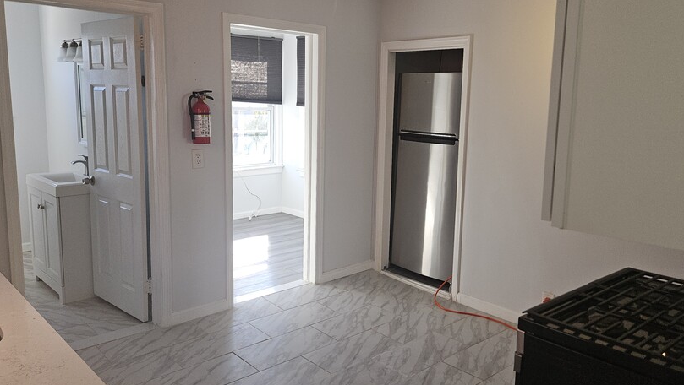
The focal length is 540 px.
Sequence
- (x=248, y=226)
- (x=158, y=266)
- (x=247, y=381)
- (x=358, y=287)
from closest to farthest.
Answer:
(x=247, y=381) < (x=158, y=266) < (x=358, y=287) < (x=248, y=226)

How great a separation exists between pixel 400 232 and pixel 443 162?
82 cm

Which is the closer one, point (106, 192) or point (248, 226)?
point (106, 192)

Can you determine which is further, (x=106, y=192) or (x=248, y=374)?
(x=106, y=192)

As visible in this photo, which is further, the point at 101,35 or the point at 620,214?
the point at 101,35

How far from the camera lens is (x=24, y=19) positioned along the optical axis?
5.21 metres

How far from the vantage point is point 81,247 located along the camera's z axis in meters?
4.11

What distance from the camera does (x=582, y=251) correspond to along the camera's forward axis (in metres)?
3.50

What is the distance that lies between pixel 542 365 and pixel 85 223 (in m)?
3.61

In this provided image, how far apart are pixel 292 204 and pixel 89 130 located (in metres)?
3.47

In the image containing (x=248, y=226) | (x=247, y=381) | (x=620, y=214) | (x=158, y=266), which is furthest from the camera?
(x=248, y=226)

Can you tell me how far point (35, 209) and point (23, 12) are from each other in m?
2.14

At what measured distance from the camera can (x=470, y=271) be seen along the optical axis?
165 inches

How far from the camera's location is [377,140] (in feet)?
15.7

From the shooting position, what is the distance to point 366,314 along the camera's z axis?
4.04 m

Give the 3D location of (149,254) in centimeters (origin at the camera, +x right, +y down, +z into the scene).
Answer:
(-131, 42, 370)

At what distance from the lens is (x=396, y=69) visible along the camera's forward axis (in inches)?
186

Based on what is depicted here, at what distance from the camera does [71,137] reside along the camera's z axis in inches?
196

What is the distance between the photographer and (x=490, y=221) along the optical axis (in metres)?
4.01

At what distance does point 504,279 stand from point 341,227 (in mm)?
1447

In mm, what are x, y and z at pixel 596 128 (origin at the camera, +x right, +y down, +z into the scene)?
(479, -120, 1010)

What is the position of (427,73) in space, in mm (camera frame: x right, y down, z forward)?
(723, -1013, 4543)

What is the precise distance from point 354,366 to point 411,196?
1822 mm
